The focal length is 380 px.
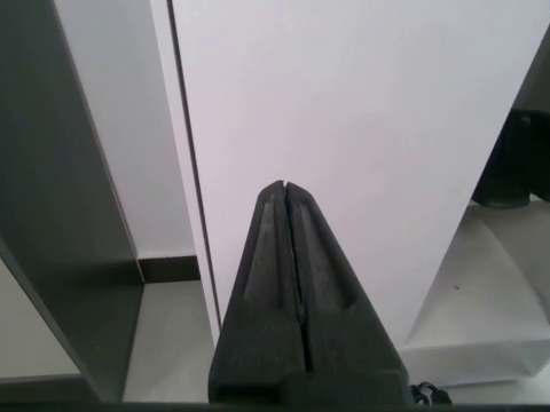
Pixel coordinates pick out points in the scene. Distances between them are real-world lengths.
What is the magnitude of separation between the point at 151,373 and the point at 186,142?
1.766 ft

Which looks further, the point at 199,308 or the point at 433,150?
the point at 199,308

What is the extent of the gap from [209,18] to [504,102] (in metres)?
0.227

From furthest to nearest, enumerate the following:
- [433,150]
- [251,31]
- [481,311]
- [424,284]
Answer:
[481,311], [424,284], [433,150], [251,31]

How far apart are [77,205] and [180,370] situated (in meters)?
0.359

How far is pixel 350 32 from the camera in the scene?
0.806ft

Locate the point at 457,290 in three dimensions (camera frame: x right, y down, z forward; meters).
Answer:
(0.288, 0.134, 0.621)

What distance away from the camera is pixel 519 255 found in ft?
2.124

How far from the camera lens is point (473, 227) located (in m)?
0.709

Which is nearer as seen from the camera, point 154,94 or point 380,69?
point 380,69

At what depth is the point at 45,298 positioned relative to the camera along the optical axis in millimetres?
396

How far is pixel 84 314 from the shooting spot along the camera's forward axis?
0.494 m

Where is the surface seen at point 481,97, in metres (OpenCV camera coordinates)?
(0.153, -0.081, 0.293)

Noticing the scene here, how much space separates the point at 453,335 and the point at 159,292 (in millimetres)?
539

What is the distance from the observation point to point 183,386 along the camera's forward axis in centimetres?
64.8

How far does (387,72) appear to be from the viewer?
26.8 cm

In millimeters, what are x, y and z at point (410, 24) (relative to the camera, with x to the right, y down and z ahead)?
(86, -116, 249)

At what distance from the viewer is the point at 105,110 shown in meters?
0.542

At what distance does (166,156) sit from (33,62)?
0.237 m

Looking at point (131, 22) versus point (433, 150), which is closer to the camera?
point (433, 150)

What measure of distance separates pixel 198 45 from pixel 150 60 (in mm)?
310

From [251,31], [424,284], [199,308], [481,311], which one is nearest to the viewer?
[251,31]

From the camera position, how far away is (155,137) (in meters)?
0.580
